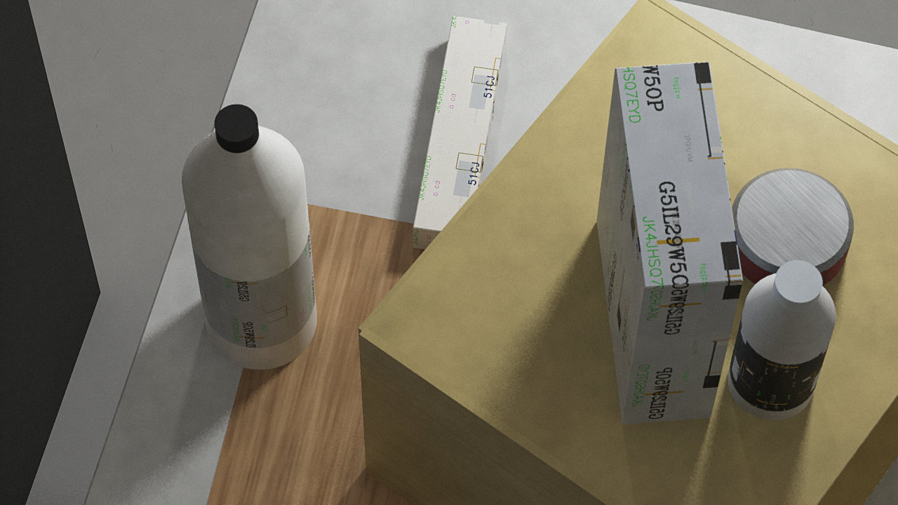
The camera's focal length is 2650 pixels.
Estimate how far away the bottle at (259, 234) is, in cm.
193.1
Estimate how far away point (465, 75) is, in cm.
216.5
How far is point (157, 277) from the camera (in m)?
3.12
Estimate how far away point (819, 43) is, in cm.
222.3
